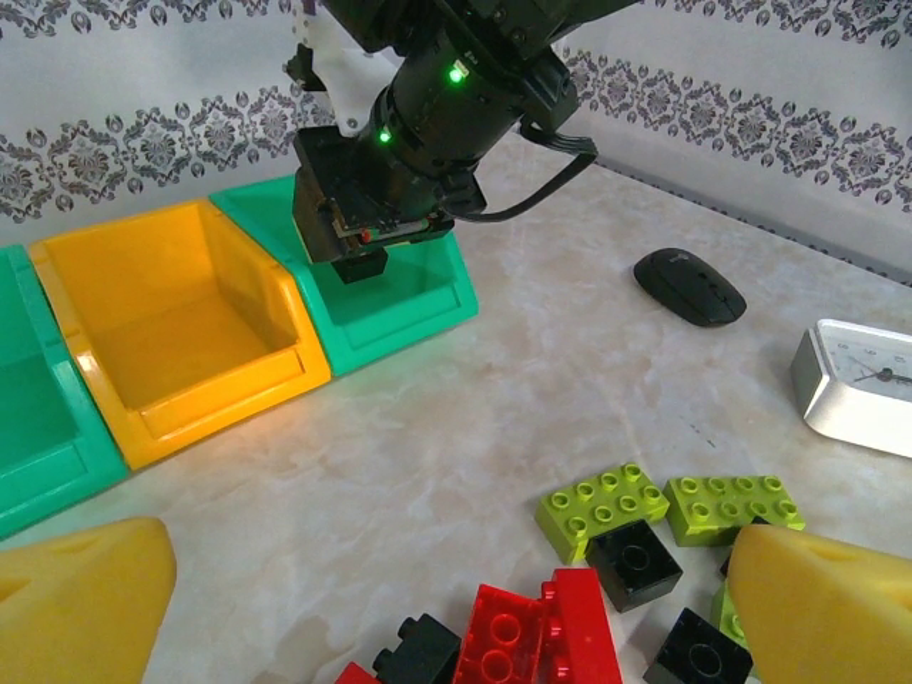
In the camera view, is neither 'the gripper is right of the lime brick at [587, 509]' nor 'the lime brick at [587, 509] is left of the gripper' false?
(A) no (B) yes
(A) no
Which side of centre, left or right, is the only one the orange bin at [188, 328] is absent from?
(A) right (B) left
(A) right
